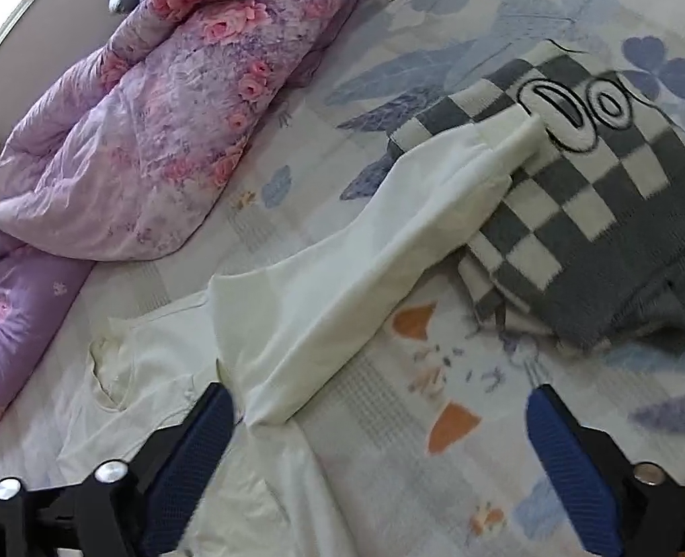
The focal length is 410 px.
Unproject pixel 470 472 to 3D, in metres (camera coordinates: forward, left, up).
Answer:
(0.416, -0.138, -0.215)

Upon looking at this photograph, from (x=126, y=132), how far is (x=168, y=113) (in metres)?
0.116

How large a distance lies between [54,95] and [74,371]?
0.794m

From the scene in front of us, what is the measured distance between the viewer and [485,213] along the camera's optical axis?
421 mm

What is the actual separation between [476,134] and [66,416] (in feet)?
3.094

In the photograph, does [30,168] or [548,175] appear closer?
[548,175]

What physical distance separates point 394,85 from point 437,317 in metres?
0.397

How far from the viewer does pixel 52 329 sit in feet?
2.732

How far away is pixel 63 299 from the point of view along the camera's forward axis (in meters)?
0.818

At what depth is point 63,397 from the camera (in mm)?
770

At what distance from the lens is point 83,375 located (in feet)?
2.456

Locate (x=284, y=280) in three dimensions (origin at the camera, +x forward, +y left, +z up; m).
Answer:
(0.595, 0.083, -0.002)

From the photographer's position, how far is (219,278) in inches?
23.44

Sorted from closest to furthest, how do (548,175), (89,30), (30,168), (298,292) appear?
(548,175) < (298,292) < (30,168) < (89,30)

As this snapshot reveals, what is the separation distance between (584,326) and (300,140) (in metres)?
0.524

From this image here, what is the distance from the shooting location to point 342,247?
0.561 meters

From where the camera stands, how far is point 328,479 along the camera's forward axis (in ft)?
1.560

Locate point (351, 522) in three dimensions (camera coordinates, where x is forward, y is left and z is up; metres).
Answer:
(0.447, -0.005, -0.292)

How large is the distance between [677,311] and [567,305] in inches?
4.89

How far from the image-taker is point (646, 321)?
34.0 cm

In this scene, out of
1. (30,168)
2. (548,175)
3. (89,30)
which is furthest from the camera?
(89,30)

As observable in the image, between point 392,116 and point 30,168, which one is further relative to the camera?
point 30,168

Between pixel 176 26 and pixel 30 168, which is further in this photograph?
pixel 30 168
